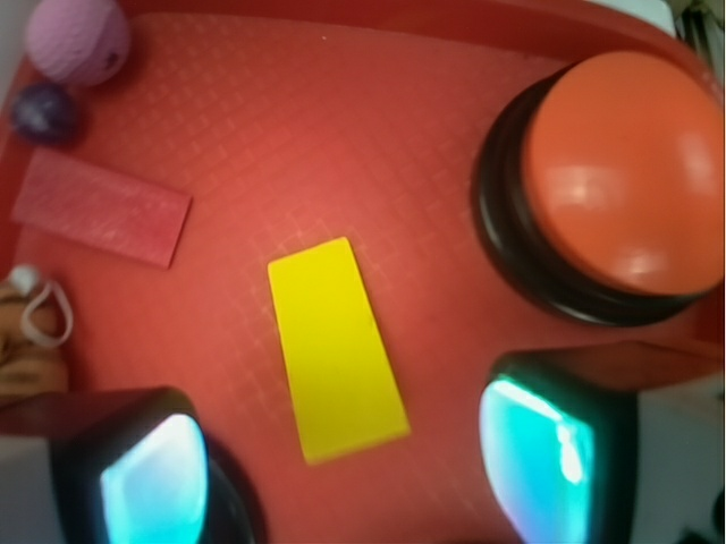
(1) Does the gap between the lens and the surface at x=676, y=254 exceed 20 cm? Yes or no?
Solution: no
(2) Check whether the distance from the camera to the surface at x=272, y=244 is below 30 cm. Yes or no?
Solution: yes
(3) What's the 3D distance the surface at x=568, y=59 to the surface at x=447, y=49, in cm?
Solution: The segment joining the surface at x=568, y=59 and the surface at x=447, y=49 has a length of 4.6 cm.
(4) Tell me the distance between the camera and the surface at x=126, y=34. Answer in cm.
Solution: The surface at x=126, y=34 sits 14.1 cm from the camera.
